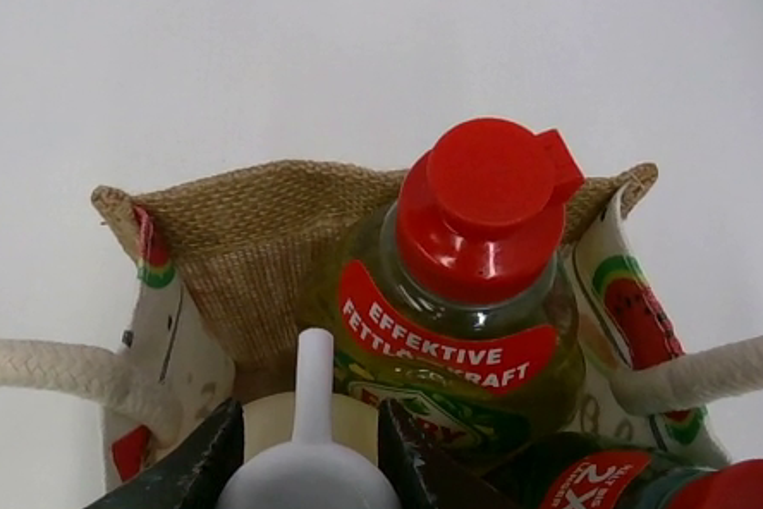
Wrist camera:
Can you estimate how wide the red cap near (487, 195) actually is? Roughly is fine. about 3 centimetres
